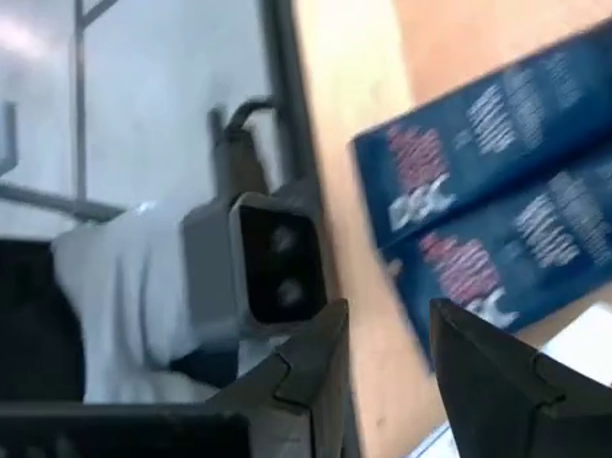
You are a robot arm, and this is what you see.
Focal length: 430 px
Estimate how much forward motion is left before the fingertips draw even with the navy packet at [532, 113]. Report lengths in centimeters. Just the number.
2.3
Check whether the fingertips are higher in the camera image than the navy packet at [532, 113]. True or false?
false
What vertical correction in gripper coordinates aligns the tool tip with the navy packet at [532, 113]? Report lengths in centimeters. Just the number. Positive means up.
4.8
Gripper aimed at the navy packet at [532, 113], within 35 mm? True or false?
false
